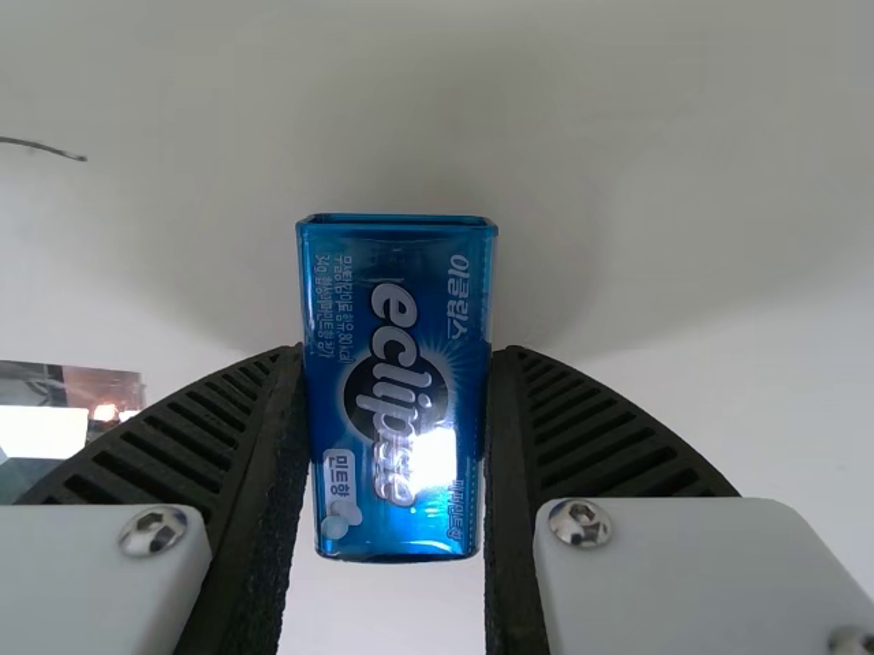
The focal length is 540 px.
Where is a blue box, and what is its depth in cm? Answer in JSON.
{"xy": [396, 287], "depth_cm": 10.2}
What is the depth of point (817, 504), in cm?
16.1
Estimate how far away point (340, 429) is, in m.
0.109
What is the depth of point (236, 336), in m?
0.145
